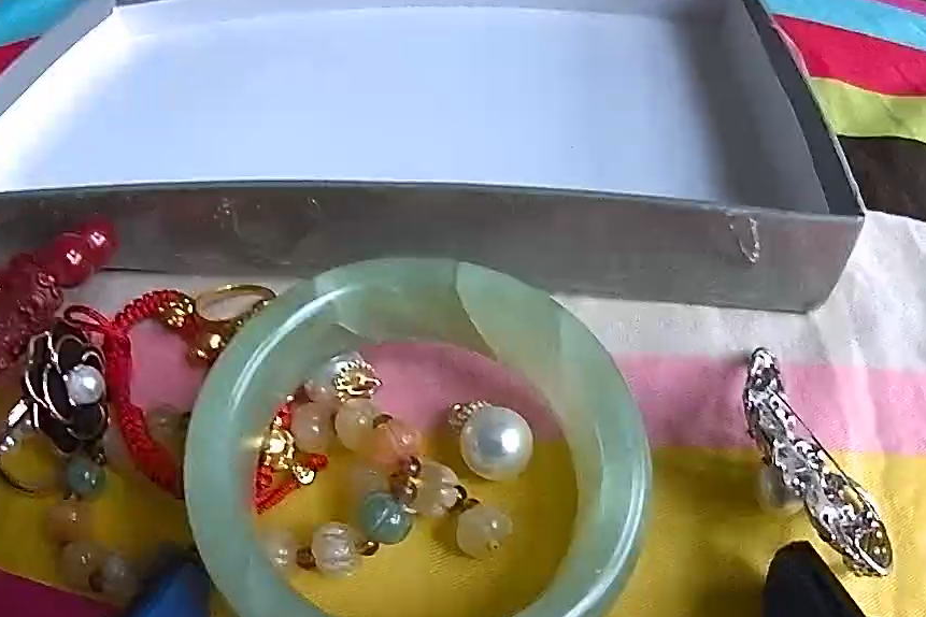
Relative to the pearl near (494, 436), the silver brooch is on the right in the image.
If the robot picked up the shallow grey box near (583, 122), it would carry it to the silver brooch by moving it to the right in the frame.
the on-screen vertical direction for getting the pearl to the shallow grey box near (583, 122) is up
For the silver brooch versus the shallow grey box near (583, 122) in the camera frame, the vertical direction is down.
Pushing the shallow grey box near (583, 122) to the pearl moves it, in depth from the camera, closer
the shallow grey box near (583, 122) is the destination; in depth from the camera, the silver brooch goes farther
